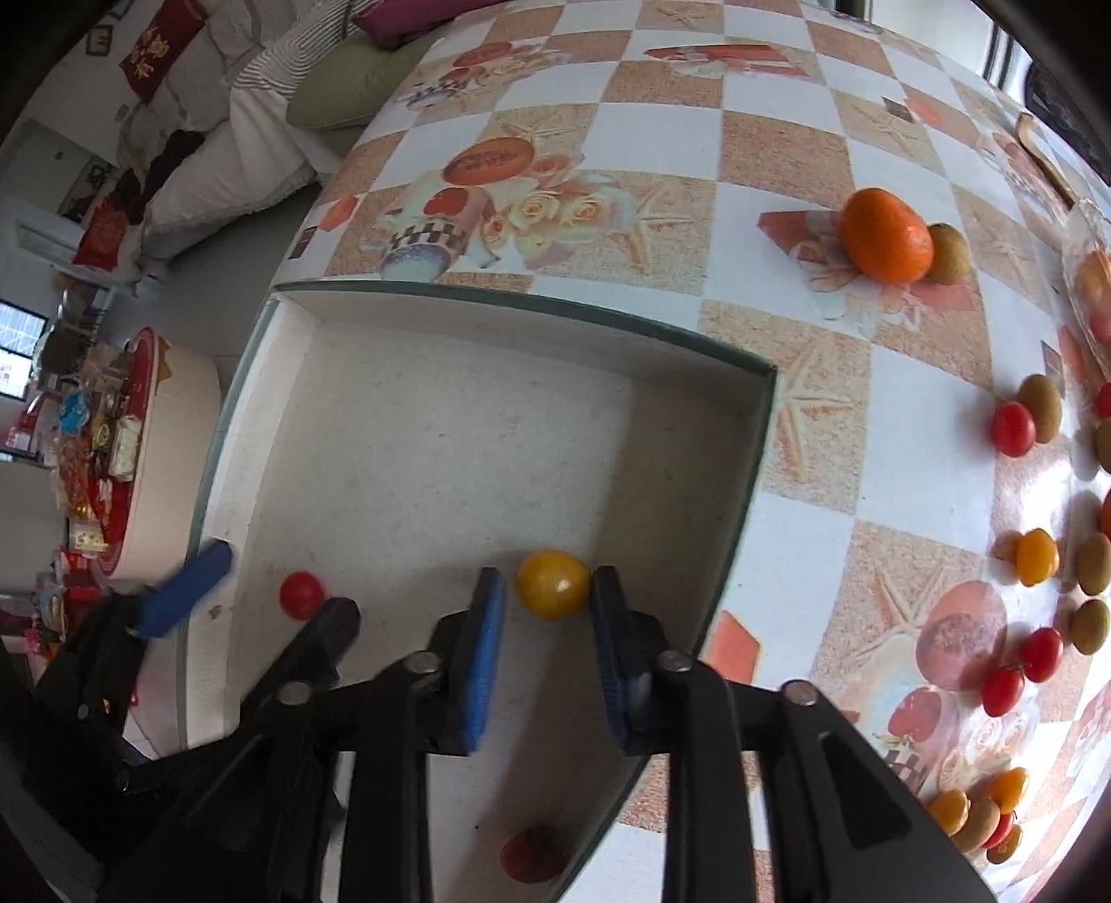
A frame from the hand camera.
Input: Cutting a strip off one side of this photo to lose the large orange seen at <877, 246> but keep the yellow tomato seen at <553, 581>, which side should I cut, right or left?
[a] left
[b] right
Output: b
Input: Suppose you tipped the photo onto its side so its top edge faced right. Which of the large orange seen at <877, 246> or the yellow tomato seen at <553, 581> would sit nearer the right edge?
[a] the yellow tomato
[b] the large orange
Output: b
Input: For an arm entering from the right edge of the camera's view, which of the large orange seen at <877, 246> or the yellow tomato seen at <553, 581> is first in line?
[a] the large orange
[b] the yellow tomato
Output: a
